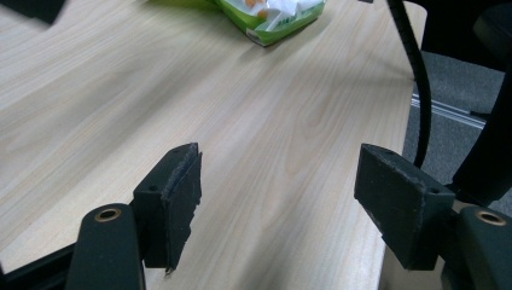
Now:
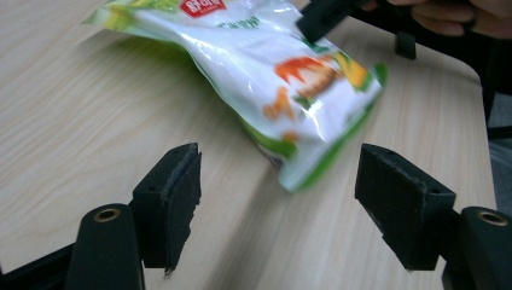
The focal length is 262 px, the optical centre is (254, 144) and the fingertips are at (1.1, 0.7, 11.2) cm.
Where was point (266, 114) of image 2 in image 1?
[247, 4]
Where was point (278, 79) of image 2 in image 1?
out of view
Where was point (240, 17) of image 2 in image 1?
out of view
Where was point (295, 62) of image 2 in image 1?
out of view
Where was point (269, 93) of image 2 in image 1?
out of view
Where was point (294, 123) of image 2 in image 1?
[263, 5]
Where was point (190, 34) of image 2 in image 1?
out of view
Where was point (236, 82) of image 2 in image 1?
out of view
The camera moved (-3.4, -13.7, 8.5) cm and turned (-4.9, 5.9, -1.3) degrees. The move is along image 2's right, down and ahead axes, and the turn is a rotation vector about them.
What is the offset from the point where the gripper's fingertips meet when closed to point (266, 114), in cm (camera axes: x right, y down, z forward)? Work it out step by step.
Match in image 1: (247, 4)
Lens distortion: small
Without the rotation = (247, 4) rotated by (4.9, -5.9, 1.3) degrees = (222, -28)
Disparity in y = -28 - 114 = -142 px
Pixels from centre = -28 - 144 = -172 px
Depth = (focal length * move down - pixels from centre * move ahead) / disparity = (262 * (-13.7) - (-172) * 8.5) / (-142) = (-3589.4 - (-1462)) / (-142) = -2127.4 / (-142) = 15.0 cm
Right of the camera = (x - centre x) * depth / focal length = (266 - 254) * 15.0 / 262 = 0.7 cm
Down from the camera = (y - centre y) * depth / focal length = (114 - 144) * 15.0 / 262 = -1.7 cm
Offset = (right, down, depth) - fingertips = (0.7, -1.7, 15.0) - (1.1, 0.7, 11.2) = (-0.4, -2.4, 3.8) cm
Between the fingers? no
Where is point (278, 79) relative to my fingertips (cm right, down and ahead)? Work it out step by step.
Match in image 1: out of view, so can't triangulate
Depth by eye ~ 15.0 cm
Right of the camera = (x - centre x) * depth / focal length = (278 - 254) * 15.0 / 262 = 1.4 cm
Down from the camera = (y - centre y) * depth / focal length = (79 - 144) * 15.0 / 262 = -3.7 cm
Offset = (right, down, depth) - fingertips = (1.4, -3.7, 15.0) - (1.1, 0.7, 11.2) = (0.3, -4.4, 3.8) cm
Between the fingers? no
